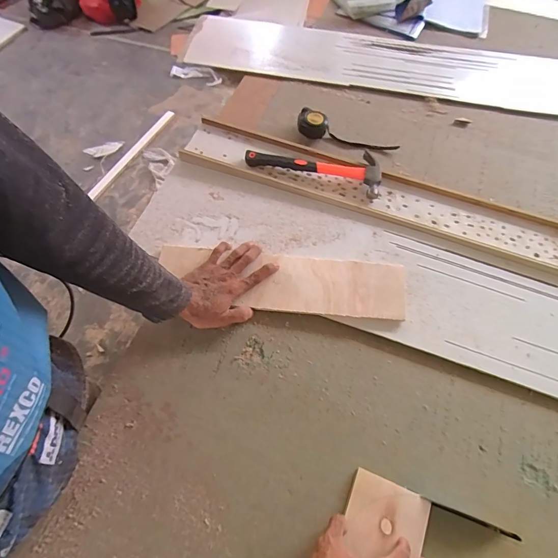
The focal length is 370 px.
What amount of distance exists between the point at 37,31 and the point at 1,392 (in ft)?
8.437

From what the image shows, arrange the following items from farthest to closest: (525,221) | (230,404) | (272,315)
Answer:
(525,221) → (272,315) → (230,404)

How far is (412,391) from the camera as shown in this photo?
22.22 inches

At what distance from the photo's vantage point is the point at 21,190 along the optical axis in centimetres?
31.7

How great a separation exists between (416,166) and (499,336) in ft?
1.238

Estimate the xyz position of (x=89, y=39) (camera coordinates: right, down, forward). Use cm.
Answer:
(-108.9, -137.5, 214.9)

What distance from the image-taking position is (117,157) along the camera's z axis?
1.774 m

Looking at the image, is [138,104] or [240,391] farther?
[138,104]

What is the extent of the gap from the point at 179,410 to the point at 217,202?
0.376 meters

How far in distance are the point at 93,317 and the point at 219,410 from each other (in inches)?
41.08

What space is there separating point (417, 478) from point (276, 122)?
0.721m

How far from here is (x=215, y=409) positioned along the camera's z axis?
0.545 metres

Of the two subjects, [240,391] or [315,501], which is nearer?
[315,501]

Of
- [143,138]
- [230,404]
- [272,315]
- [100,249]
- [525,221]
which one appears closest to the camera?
[100,249]

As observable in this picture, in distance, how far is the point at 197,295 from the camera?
0.580m

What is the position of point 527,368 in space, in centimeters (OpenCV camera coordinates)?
(38.1, 13.7, 57.4)

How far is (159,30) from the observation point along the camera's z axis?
7.121ft

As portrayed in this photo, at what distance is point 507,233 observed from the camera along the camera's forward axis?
676mm

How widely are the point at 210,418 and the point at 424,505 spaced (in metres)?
0.308

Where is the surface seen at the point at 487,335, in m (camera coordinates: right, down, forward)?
(0.328, 0.089, 0.589)

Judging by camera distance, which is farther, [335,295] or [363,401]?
[335,295]

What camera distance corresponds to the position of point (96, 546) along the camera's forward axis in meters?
0.460

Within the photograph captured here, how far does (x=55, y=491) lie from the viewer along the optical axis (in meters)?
0.450
